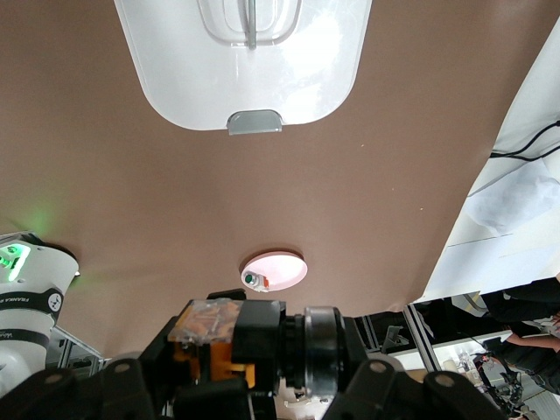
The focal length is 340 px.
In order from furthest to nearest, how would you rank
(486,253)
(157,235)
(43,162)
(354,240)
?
(486,253)
(354,240)
(157,235)
(43,162)

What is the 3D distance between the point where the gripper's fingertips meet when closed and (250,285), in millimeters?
780

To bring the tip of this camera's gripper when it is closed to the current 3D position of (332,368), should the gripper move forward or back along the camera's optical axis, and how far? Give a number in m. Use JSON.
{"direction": "back", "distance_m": 0.043}

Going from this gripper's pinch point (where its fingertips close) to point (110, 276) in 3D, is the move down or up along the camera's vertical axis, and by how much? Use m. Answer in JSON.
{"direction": "down", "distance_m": 0.097}

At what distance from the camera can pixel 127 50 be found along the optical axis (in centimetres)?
45.6

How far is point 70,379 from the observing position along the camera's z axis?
0.342ft

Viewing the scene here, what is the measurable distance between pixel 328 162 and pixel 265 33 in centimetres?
36.4

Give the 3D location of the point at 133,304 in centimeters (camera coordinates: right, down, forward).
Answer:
(-43.0, 26.3, 97.2)

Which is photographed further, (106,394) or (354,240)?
(354,240)

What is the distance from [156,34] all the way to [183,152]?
294 mm

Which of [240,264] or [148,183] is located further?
[240,264]

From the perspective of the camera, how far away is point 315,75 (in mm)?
372

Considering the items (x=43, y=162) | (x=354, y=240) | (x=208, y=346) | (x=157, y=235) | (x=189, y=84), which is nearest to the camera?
(x=208, y=346)

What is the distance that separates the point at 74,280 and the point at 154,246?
24.4 cm

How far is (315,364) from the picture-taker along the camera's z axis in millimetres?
121

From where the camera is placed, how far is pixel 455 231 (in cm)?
95.7

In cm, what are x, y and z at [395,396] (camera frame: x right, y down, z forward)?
(3.4, 5.6, 10.3)

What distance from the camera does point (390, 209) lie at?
0.82 m

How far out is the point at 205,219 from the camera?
0.74 metres

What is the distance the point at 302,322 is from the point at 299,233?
2.295ft

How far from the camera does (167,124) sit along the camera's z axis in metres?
0.55

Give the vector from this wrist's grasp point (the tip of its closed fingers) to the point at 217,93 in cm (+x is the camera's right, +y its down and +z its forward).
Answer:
(-6.1, -19.4, 20.4)

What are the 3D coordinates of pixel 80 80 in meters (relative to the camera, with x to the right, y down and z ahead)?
(-0.288, -0.189, 0.479)

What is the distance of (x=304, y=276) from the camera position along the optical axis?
0.96 metres

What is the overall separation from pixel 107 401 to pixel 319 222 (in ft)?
2.40

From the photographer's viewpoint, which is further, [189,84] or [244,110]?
[244,110]

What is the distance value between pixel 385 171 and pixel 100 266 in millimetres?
698
